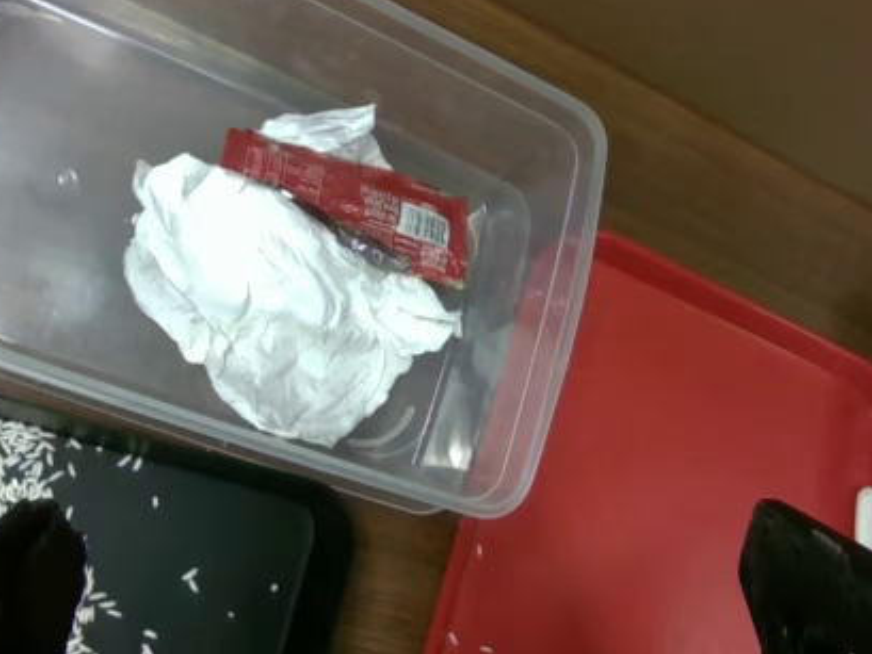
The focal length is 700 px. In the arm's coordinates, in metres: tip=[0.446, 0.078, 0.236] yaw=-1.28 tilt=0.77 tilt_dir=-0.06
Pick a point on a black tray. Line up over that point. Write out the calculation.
Black tray: pixel (248, 522)
Going straight down, the gripper lands at: (238, 491)
Offset right in the image ≈ 0.005 m
Offset up in the image ≈ -0.014 m
Image right, in the arm's axes = (cos(yaw), sin(yaw)) = (cos(-1.28), sin(-1.28)) = (0.287, -0.958)
Image up, in the arm's axes = (-sin(yaw), cos(yaw)) = (0.958, 0.287)
Move = offset right * image right + offset up * image up = 0.005 * (0.287, -0.958) + (-0.014) * (0.958, 0.287) = (-0.012, -0.009) m
Goal = tip + move = (0.446, 0.078) + (-0.012, -0.009) = (0.434, 0.069) m
Length of the move = sqrt((-0.012)^2 + (-0.009)^2) = 0.015 m
Lined up before moving (within 0.02 m)? 0.015 < 0.02, so yes
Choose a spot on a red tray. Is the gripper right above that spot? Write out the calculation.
Red tray: pixel (721, 414)
Going straight down, the gripper lands at: (238, 491)
Offset right in the image ≈ 0.283 m
Offset up in the image ≈ 0.046 m
Image right, in the arm's axes = (cos(yaw), sin(yaw)) = (cos(-1.28), sin(-1.28)) = (0.287, -0.958)
Image up, in the arm's axes = (-sin(yaw), cos(yaw)) = (0.958, 0.287)
Move = offset right * image right + offset up * image up = 0.283 * (0.287, -0.958) + 0.046 * (0.958, 0.287) = (0.125, -0.258) m
Goal = tip + move = (0.446, 0.078) + (0.125, -0.258) = (0.571, -0.180) m
Length of the move = sqrt(0.125^2 + (-0.258)^2) = 0.287 m
Lined up (within 0.02 m)? 0.287 >= 0.02, so no
